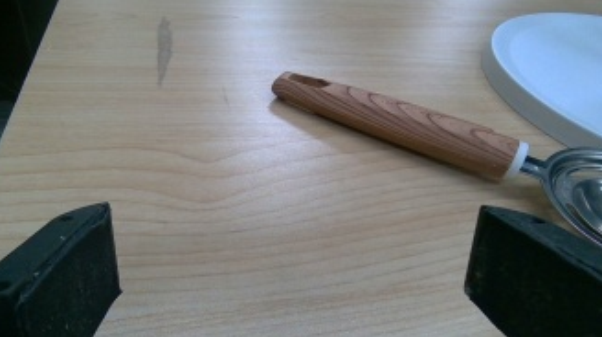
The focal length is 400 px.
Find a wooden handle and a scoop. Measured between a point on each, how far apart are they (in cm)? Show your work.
Wooden handle: pixel (445, 138), depth ~ 17.7 cm
Scoop: pixel (588, 176), depth ~ 17.4 cm
Offset in the image plane ~ 6.4 cm
Depth offset = 17.7 - 17.4 = 0.3 cm
Distance = sqrt(offset in the image plane**2 + depth offset**2) = sqrt(6.4**2 + 0.3**2) = 6.4 cm
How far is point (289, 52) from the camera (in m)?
0.255
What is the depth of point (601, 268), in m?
0.066
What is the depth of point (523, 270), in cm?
8.0
